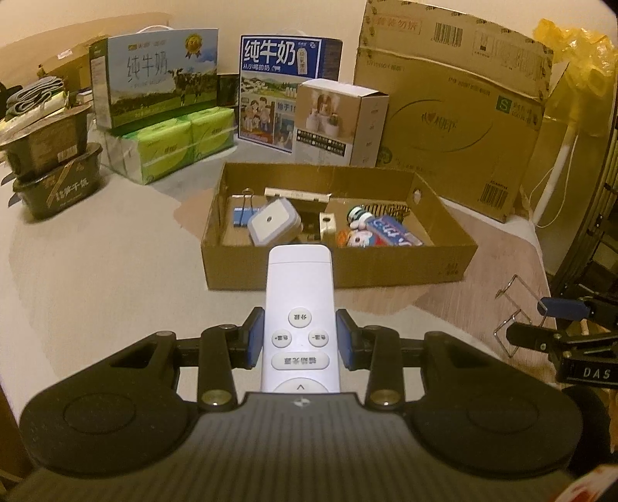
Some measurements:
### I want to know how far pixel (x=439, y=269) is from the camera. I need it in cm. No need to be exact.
The distance from the camera to pixel (x=439, y=269) comes out to 34 cm.

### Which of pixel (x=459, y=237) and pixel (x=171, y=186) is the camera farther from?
Of pixel (x=459, y=237) and pixel (x=171, y=186), the one with the larger depth is pixel (x=171, y=186).

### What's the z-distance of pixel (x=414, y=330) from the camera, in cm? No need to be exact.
Pixel (x=414, y=330) has a depth from the camera of 30 cm.

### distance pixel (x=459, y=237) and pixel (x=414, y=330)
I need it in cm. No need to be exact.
The distance of pixel (x=459, y=237) from pixel (x=414, y=330) is about 16 cm.

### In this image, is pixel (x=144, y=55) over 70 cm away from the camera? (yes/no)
No.

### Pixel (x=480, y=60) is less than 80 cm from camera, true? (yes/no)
Yes.

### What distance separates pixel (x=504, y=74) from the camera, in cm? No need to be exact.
Pixel (x=504, y=74) sits 36 cm from the camera.

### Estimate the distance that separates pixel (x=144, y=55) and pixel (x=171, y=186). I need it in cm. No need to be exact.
Straight-line distance, pixel (x=144, y=55) to pixel (x=171, y=186): 27 cm.

